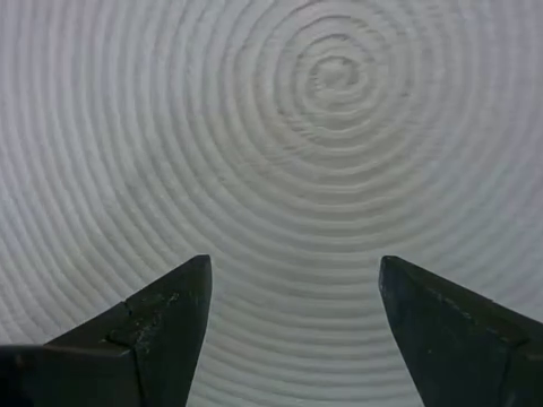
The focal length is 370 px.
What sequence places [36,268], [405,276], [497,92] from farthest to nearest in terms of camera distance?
[36,268]
[497,92]
[405,276]

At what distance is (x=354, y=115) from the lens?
0.120m

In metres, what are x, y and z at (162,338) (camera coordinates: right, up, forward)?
(-0.021, -0.026, 0.069)

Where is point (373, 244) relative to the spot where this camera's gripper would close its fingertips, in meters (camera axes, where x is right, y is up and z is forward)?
(0.027, 0.006, 0.016)

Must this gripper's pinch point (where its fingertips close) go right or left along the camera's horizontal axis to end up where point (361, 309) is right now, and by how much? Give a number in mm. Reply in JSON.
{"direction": "right", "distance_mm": 24}

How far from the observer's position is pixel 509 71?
116mm

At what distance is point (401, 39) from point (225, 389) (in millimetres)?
136

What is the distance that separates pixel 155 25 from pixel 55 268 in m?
0.104

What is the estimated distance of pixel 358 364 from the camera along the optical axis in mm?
131

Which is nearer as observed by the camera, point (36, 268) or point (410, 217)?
point (410, 217)

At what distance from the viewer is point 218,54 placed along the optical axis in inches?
4.79

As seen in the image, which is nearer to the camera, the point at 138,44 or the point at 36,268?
the point at 138,44

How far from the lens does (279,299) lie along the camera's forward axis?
0.425 feet

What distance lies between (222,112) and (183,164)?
0.022 m

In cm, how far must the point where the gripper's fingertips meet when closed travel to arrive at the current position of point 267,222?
2.4

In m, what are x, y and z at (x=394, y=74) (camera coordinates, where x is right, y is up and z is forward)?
(0.039, 0.041, 0.118)

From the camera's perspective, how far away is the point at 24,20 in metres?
0.128

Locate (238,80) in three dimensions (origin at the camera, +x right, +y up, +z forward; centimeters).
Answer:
(-1.1, 4.1, 12.2)

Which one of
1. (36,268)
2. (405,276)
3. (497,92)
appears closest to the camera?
(405,276)

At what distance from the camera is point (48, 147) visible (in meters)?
0.136

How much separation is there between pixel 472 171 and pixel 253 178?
7.1cm

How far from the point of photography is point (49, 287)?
15.1cm

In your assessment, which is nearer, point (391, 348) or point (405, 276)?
point (405, 276)

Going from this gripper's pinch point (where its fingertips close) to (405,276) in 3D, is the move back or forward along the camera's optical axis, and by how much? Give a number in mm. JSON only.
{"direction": "back", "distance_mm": 19}

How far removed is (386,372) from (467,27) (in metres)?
0.118

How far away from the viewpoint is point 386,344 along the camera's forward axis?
0.129 metres

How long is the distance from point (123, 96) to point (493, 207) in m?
0.132
